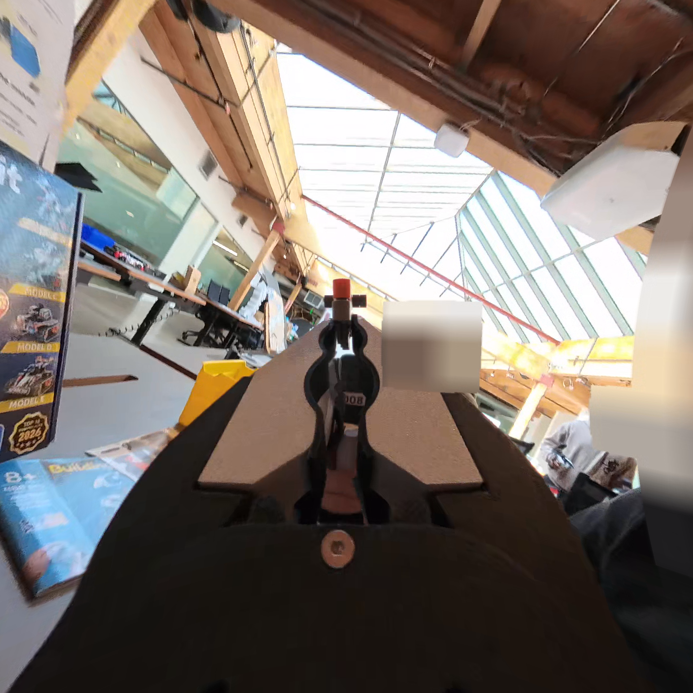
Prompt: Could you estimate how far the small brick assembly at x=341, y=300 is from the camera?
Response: around 0.14 m

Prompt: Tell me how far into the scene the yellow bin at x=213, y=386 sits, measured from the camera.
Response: around 0.45 m

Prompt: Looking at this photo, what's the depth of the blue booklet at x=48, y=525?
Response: around 0.21 m

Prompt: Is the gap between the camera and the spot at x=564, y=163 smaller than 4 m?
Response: yep

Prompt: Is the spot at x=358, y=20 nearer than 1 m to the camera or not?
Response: nope

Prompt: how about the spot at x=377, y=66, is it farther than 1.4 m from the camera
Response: yep

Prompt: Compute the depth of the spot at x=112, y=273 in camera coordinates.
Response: around 1.88 m

